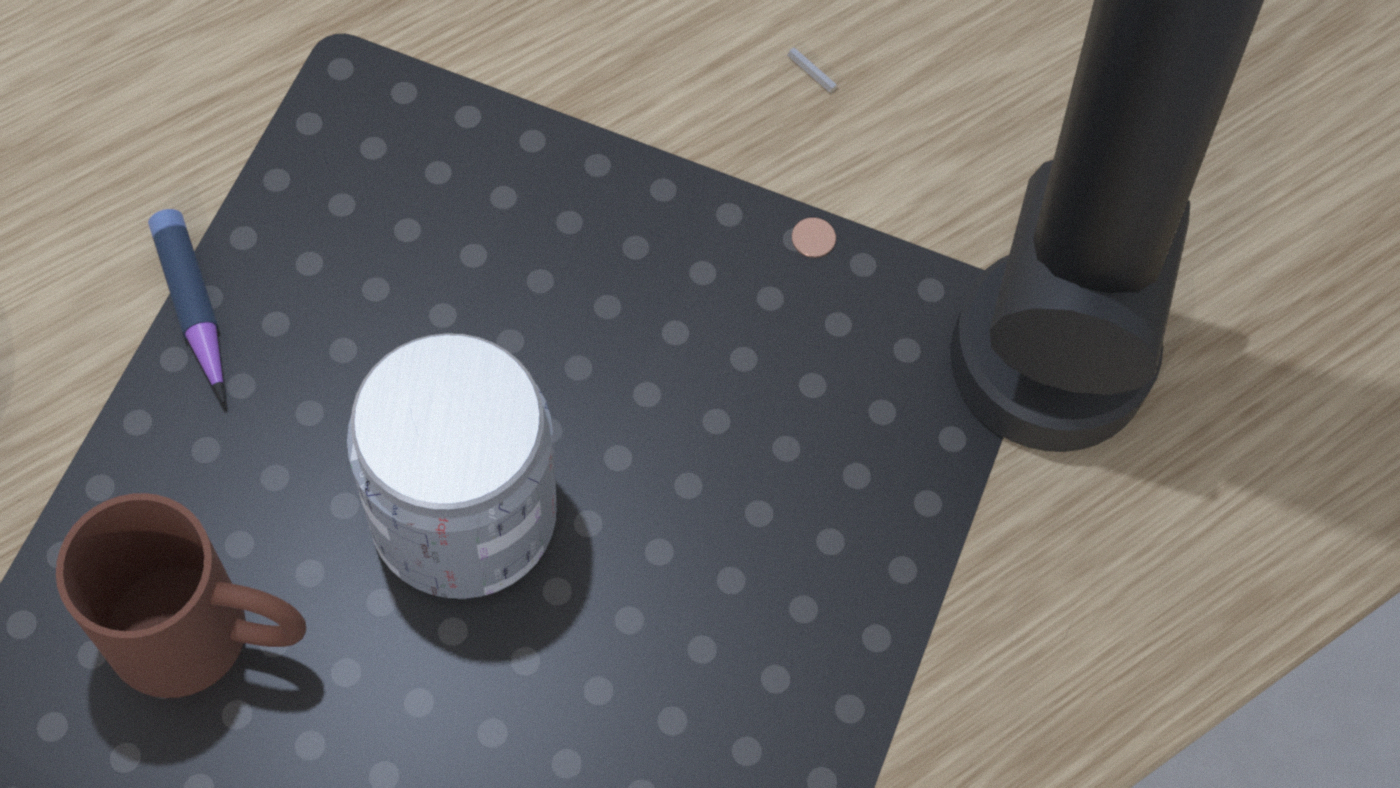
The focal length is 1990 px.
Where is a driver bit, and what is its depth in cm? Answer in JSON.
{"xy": [812, 70], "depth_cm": 106.7}
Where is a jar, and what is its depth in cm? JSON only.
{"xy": [454, 465], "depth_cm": 84.6}
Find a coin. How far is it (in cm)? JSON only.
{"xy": [813, 237], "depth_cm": 102.9}
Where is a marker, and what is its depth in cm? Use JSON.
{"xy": [188, 291], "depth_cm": 98.2}
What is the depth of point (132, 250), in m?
1.010
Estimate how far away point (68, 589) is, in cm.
84.8
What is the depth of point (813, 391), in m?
0.995
